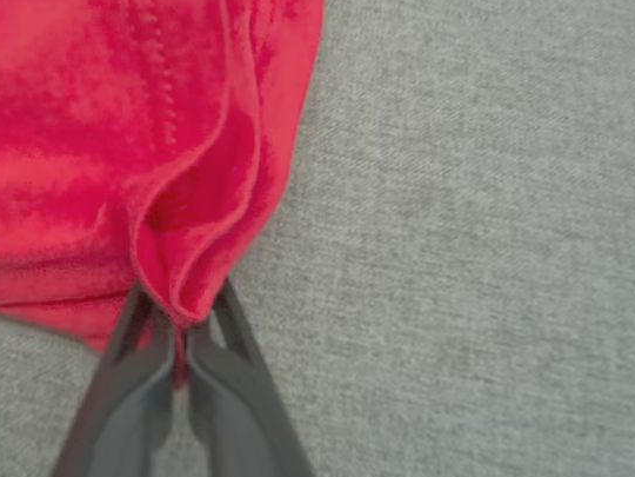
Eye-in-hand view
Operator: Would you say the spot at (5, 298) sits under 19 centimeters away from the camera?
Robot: yep
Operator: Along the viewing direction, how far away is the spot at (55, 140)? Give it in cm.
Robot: 10.4 centimeters
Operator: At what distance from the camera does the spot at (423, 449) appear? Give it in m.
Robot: 0.112 meters
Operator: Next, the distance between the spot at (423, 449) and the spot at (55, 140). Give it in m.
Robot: 0.088 meters
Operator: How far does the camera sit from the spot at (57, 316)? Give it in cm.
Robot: 10.1 centimeters
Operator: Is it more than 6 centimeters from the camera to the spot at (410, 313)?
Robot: yep
